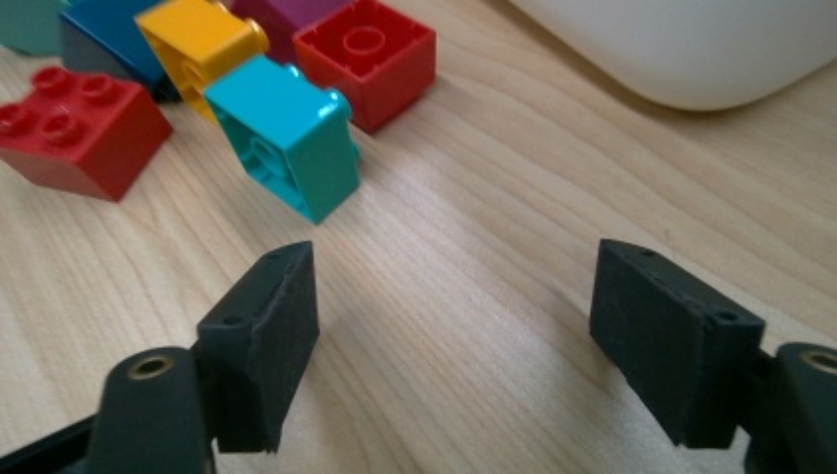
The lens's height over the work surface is 4.0 inches.
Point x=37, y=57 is 0.0 inches above the work surface.
